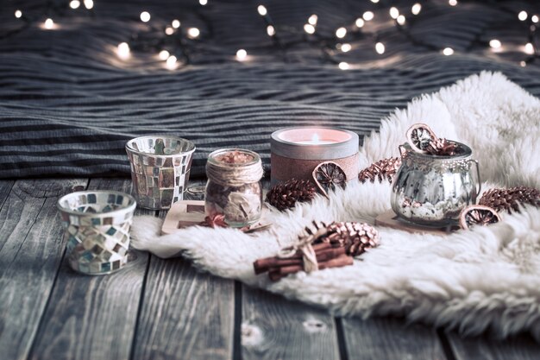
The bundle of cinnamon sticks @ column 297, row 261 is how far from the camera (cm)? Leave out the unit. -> 101.0
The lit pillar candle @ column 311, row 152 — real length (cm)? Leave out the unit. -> 9.0
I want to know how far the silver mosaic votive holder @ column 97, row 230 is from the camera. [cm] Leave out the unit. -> 101.1
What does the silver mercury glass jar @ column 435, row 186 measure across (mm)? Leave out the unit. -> 86
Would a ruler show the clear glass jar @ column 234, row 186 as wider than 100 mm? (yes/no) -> no
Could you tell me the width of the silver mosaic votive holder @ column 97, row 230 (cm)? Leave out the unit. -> 7.4
